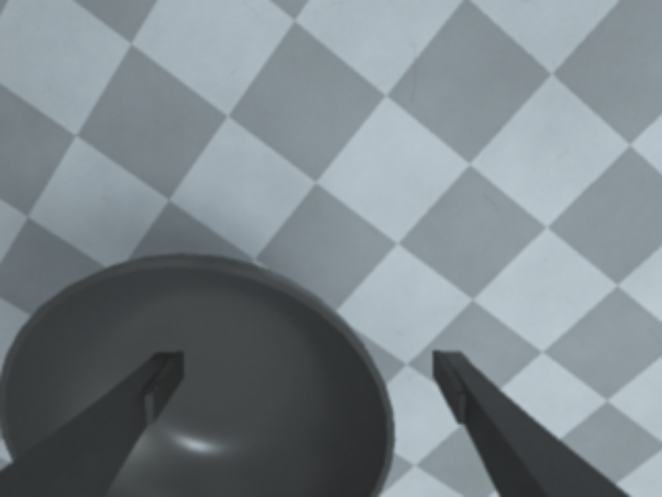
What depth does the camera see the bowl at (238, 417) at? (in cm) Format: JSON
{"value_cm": 27.8}

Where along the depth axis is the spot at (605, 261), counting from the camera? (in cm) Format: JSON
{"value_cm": 25.0}

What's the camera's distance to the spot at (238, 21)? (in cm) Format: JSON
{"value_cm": 21.0}

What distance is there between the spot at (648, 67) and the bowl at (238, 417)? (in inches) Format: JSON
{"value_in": 9.1}

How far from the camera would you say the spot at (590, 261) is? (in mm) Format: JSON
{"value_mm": 250}

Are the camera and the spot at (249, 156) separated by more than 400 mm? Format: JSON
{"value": false}

